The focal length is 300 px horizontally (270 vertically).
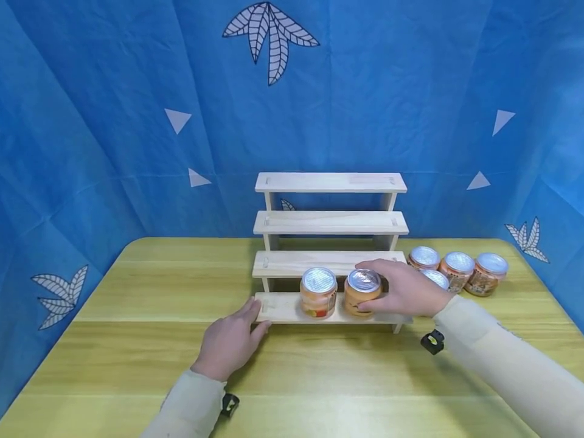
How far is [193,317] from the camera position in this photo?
0.613 meters

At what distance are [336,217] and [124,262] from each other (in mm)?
524

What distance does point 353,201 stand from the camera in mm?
693

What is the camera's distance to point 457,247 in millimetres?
724

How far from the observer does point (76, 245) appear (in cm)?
65.0

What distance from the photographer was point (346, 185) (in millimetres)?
585

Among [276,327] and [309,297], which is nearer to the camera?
[309,297]

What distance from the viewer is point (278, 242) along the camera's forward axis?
77.1 cm

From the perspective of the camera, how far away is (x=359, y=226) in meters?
0.569

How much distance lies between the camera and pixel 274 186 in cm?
58.8

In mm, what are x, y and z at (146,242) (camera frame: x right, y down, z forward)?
(-374, 67, 792)

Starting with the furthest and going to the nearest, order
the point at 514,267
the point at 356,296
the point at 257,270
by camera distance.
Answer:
the point at 514,267, the point at 257,270, the point at 356,296

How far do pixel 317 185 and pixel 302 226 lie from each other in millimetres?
98

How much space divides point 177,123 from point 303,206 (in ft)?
1.062

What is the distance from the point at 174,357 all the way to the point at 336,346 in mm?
294

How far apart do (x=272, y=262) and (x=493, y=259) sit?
446 millimetres

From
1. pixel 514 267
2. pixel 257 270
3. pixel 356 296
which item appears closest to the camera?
pixel 356 296

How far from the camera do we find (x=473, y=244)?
73.1 centimetres

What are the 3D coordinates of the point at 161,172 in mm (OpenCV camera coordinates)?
(-285, -114, 671)

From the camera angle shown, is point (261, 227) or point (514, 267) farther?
point (514, 267)

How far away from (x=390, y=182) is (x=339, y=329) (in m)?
0.342

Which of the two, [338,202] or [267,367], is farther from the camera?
[338,202]

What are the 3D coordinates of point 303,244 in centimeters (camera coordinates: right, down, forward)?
(3.0, 7.0, 74.5)
